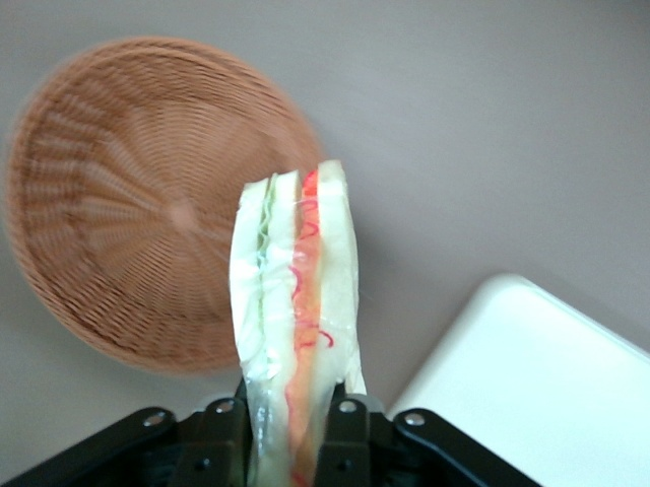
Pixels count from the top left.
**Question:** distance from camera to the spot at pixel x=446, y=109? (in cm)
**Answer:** 35.8 cm

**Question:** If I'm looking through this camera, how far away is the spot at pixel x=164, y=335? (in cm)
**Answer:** 38.8 cm

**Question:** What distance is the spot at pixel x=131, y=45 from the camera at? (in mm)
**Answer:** 311 mm

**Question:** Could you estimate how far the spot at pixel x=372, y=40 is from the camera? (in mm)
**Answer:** 349 mm

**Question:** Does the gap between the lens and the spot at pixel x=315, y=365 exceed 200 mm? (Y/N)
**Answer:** N

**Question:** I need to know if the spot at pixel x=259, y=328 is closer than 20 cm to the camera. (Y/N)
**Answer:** Y

